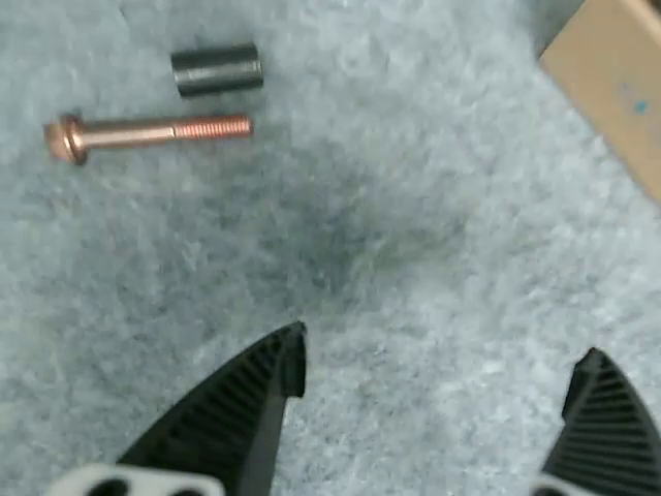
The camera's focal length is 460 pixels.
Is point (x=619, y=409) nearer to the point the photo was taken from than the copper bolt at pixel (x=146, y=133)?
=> Yes
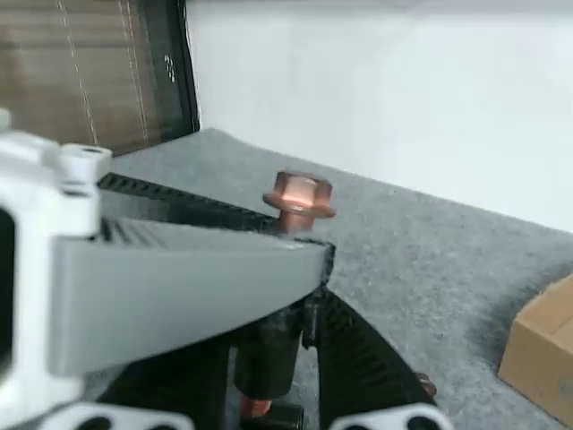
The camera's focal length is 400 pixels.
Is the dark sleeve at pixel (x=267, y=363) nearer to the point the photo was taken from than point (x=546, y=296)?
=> Yes
